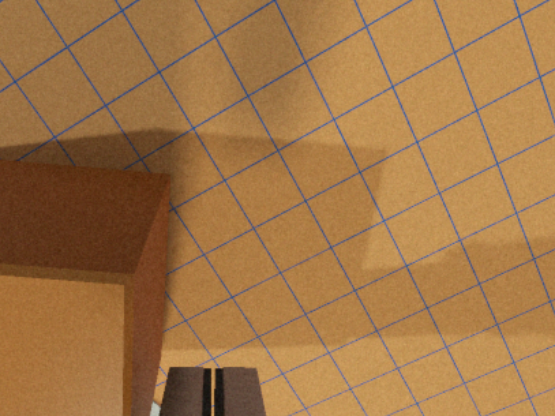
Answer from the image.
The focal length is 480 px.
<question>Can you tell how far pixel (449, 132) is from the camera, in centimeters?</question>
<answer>approximately 12.7 centimeters</answer>
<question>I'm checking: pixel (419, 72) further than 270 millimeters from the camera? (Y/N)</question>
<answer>N</answer>
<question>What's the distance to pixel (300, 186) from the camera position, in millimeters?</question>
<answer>approximately 127 millimeters</answer>
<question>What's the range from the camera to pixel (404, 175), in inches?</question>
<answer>approximately 5.1 inches</answer>
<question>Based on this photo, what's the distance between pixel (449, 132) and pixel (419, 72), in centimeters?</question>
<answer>approximately 1.7 centimeters</answer>
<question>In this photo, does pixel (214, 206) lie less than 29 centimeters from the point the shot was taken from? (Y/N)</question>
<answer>Y</answer>
